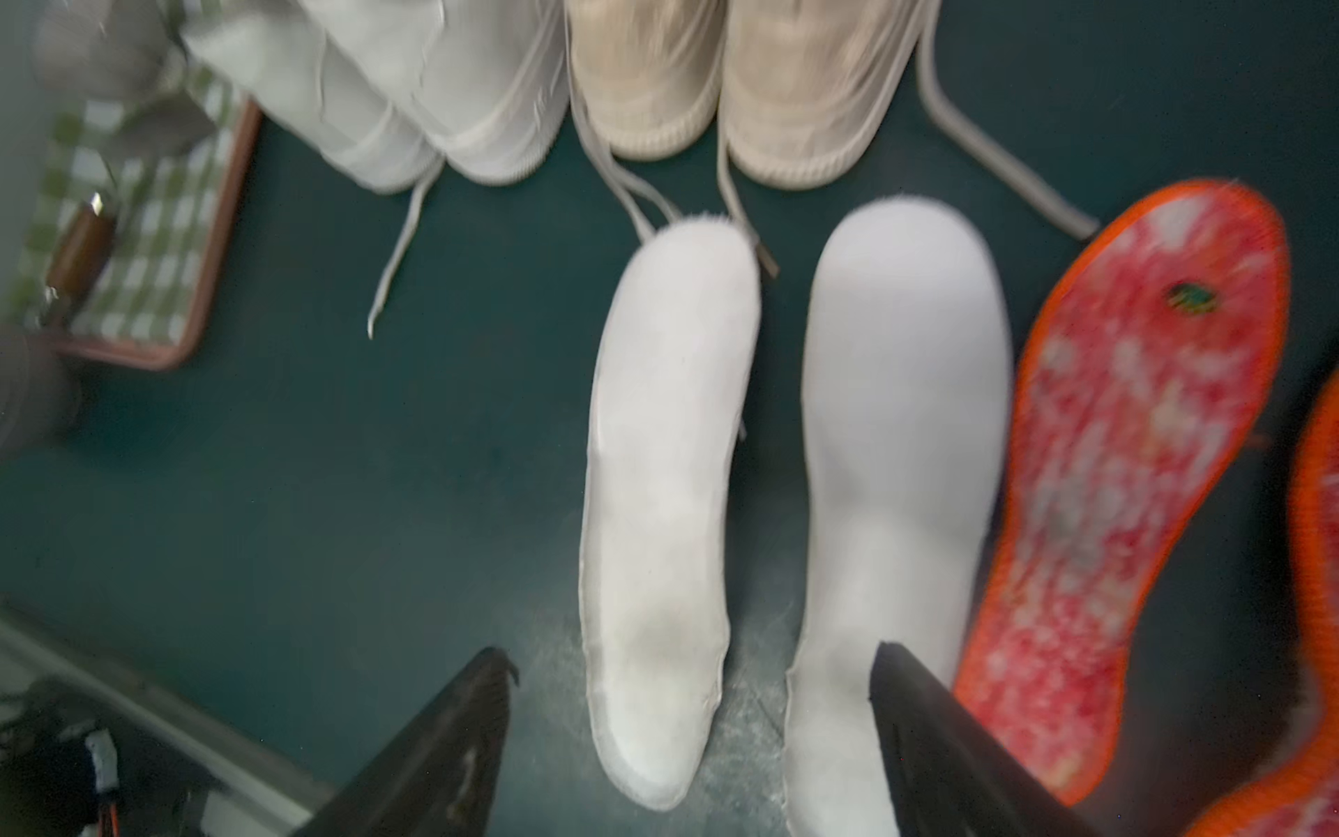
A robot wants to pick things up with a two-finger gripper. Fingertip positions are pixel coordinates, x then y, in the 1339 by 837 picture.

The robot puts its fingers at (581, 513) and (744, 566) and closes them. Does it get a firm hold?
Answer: Yes

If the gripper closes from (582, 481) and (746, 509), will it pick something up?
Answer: Yes

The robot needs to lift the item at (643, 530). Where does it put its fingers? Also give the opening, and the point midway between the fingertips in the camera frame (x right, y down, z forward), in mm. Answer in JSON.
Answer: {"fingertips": [[581, 475], [746, 498]], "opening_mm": 90, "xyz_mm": [-8, 35, 242]}

